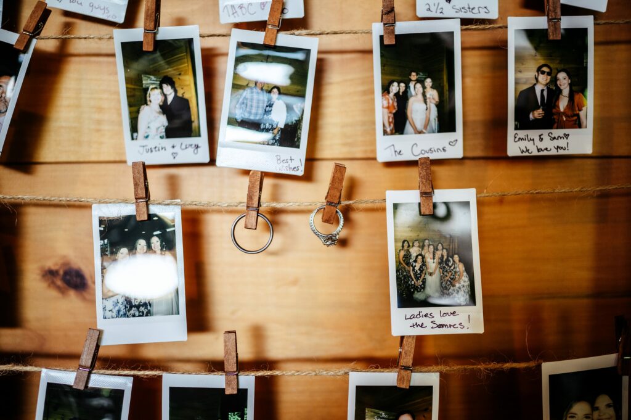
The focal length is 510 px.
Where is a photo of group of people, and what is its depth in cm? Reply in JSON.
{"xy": [434, 256], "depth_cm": 31.1}
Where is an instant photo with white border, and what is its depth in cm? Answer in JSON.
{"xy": [260, 150], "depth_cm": 30.9}
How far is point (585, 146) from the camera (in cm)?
31.6
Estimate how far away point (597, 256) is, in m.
0.33
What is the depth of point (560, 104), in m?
0.32
